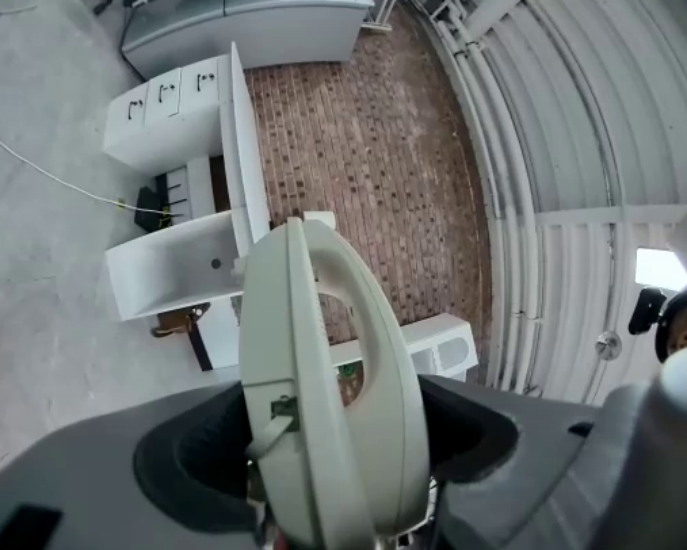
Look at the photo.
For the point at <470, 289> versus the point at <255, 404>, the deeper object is the point at <470, 289>.
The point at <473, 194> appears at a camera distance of 155 centimetres.
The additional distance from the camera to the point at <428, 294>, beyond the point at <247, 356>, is 145 centimetres.
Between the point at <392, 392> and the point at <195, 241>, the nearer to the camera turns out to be the point at <392, 392>.
